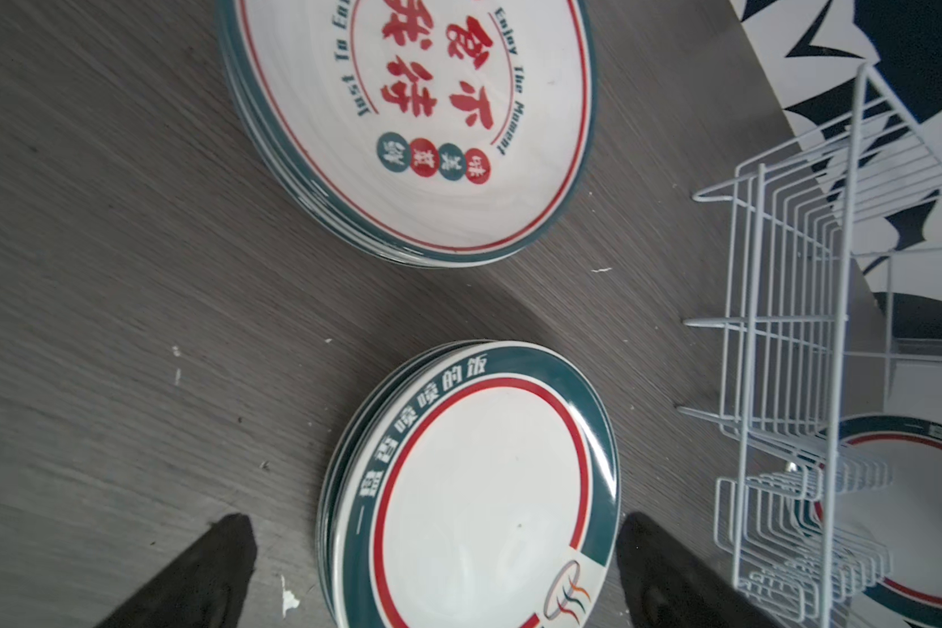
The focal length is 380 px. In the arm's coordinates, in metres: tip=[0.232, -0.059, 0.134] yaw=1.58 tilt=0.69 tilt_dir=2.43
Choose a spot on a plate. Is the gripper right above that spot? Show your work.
Plate: at (479, 506)
Where the gripper would land: (319, 432)
Gap right in the image ~ 0.079 m
Gap up in the image ~ -0.041 m
Image right, in the arm's axes = (cos(yaw), sin(yaw)) = (cos(1.58), sin(1.58)) = (-0.009, 1.000)
Image up, in the arm's axes = (-sin(yaw), cos(yaw)) = (-1.000, -0.009)
Move = gap right * image right + gap up * image up = 0.079 * (-0.009, 1.000) + (-0.041) * (-1.000, -0.009) = (0.040, 0.079) m
New position = tip + move = (0.232, -0.059) + (0.040, 0.079) = (0.272, 0.020) m
Length of the move = sqrt(0.040**2 + 0.079**2) = 0.089 m
Lined up (within 0.02 m)? 0.089 >= 0.02, so no
